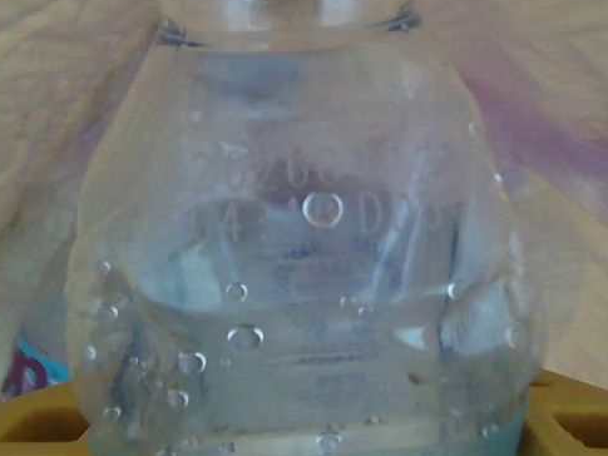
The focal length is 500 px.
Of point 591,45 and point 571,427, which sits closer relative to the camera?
point 571,427

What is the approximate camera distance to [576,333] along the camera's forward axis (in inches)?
8.16

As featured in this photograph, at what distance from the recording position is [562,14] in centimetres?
16.6

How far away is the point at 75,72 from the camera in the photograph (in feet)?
0.534

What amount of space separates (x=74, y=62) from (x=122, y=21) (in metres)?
0.021

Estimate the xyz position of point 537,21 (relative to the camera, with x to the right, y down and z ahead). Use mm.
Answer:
(82, -73, 166)

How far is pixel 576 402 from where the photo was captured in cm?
7.1

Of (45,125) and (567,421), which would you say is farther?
(45,125)

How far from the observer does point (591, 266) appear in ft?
0.648

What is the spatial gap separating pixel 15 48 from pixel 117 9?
3.5cm

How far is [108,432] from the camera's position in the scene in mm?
64

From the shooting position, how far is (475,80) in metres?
0.172

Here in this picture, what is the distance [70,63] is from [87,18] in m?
0.016

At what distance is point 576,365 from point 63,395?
8.21 inches

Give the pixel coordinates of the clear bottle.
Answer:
(304,277)

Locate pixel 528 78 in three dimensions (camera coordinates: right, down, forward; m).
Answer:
(0.082, -0.054, 0.172)

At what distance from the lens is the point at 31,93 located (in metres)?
0.164

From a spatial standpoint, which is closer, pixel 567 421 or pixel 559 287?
pixel 567 421
